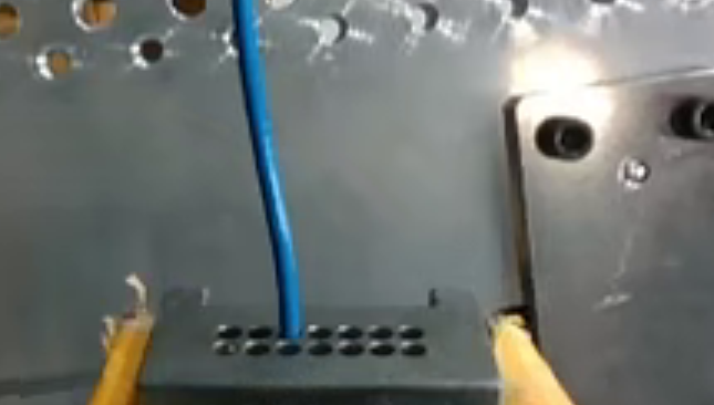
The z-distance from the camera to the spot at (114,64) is two hundred eleven millimetres.
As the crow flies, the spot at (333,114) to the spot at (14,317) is eighty-three millimetres.
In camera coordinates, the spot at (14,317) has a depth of two hundred fifteen millimetres.
